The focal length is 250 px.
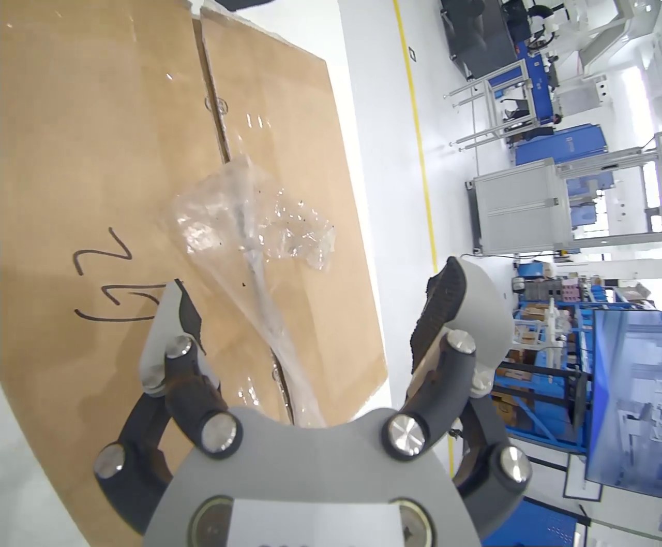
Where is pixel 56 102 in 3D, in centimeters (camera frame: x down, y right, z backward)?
(-7.3, -11.6, -10.1)

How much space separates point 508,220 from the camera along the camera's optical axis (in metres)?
2.71

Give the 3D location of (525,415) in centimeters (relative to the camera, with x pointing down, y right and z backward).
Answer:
(150.6, 210.2, -227.8)

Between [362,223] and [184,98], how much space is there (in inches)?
6.41

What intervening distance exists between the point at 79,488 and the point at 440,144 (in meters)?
3.07

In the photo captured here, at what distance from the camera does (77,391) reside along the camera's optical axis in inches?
4.14

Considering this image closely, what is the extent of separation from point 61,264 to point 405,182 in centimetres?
208.1

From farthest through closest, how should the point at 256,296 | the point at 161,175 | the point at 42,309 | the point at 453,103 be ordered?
the point at 453,103
the point at 256,296
the point at 161,175
the point at 42,309

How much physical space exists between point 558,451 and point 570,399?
752mm

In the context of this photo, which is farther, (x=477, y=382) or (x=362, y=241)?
(x=362, y=241)

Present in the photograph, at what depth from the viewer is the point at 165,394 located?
0.234 ft

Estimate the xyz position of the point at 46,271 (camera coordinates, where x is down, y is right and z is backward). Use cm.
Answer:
(0.3, -11.5, -10.0)

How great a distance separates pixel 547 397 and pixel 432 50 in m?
3.58

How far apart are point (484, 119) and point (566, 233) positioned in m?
2.34

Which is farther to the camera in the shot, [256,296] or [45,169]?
[256,296]

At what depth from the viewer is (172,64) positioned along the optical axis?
0.13 metres

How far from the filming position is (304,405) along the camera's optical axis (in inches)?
7.23

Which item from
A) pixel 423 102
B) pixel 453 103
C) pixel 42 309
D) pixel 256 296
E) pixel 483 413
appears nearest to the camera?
pixel 483 413

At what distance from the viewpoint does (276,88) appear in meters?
0.18

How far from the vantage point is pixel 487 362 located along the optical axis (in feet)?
0.24

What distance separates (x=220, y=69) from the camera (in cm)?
14.8

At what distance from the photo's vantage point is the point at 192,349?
0.08 metres

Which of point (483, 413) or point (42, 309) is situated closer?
point (483, 413)
